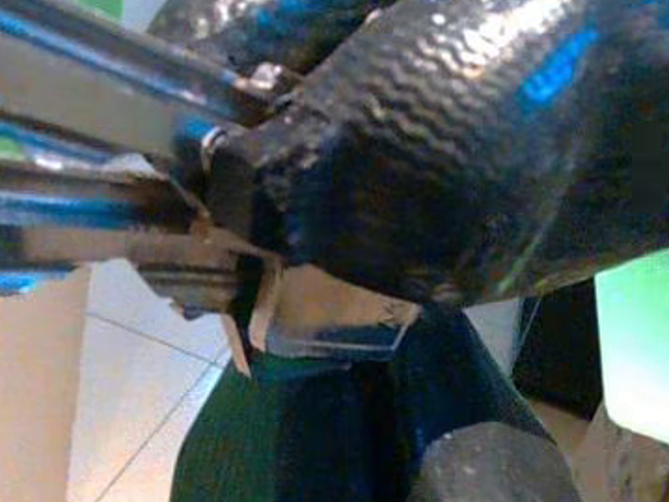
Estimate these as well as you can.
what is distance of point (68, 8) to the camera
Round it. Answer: 5 centimetres
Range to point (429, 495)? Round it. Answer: 6 centimetres
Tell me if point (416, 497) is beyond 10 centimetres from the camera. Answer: No
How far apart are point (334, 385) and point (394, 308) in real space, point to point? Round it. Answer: 1 centimetre
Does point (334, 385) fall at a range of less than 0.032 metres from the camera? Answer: No
